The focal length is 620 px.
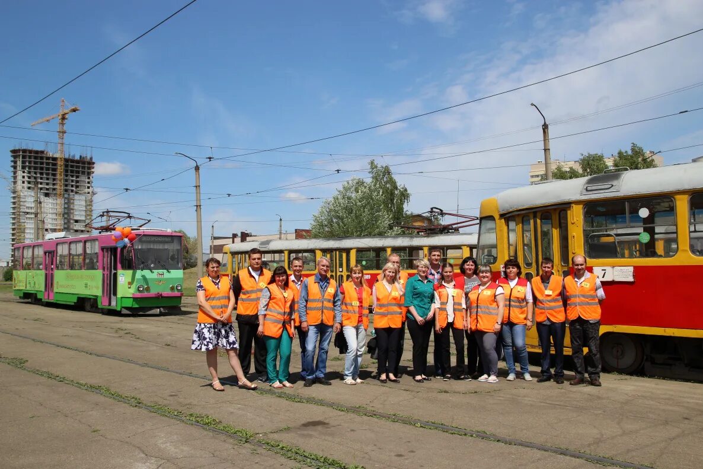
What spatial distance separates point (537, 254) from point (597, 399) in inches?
121

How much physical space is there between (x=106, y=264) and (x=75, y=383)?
14709 mm

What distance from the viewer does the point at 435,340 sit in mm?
9180

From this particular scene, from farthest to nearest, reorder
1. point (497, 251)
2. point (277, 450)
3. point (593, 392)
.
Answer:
point (497, 251) > point (593, 392) > point (277, 450)

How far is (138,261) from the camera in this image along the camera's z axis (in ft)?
71.7

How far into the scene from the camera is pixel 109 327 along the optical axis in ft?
58.5

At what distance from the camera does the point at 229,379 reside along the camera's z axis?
910 cm

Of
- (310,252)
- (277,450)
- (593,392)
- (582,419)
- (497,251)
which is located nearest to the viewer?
(277,450)

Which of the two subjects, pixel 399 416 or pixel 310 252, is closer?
pixel 399 416

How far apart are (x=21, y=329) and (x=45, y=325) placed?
4.26ft

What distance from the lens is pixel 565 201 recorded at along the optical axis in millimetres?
9695

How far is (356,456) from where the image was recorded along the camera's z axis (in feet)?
17.5

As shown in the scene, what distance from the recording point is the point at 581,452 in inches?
212

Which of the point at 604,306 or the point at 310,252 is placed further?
the point at 310,252

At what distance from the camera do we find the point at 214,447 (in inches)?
221

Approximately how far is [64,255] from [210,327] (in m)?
20.8

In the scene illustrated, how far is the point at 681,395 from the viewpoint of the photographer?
7.75 meters

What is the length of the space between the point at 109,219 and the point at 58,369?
65.9 ft

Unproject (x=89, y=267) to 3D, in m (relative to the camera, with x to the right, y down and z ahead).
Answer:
(-10.17, 1.26, 23.91)

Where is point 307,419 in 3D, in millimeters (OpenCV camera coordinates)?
(-476, 1993, 6648)

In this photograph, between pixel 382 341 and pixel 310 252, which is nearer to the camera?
pixel 382 341

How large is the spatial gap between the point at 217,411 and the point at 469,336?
13.0ft

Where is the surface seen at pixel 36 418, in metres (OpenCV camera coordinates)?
(-3.49, 2.03, 6.83)
